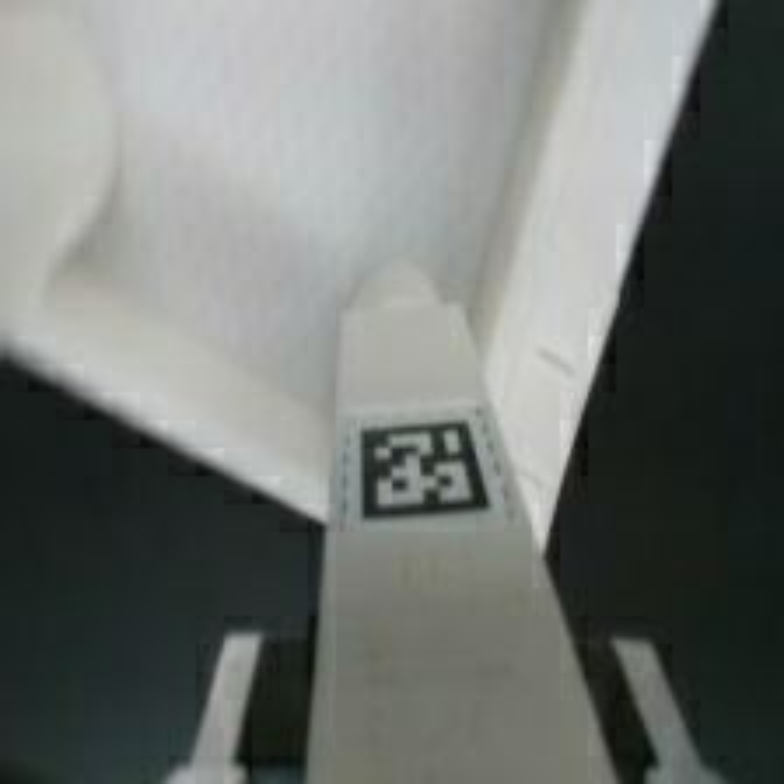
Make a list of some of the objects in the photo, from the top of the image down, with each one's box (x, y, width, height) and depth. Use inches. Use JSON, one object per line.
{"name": "white rounded plastic object", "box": [0, 0, 116, 336], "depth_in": 4.8}
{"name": "white tray", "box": [7, 0, 707, 542], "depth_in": 6.2}

